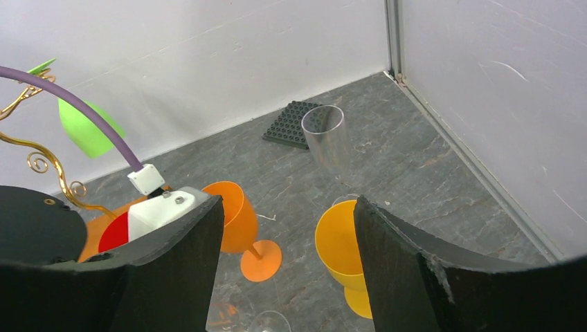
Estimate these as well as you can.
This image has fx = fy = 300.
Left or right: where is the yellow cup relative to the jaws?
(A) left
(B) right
B
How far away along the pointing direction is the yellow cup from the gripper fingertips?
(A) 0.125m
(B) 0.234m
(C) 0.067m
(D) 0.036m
C
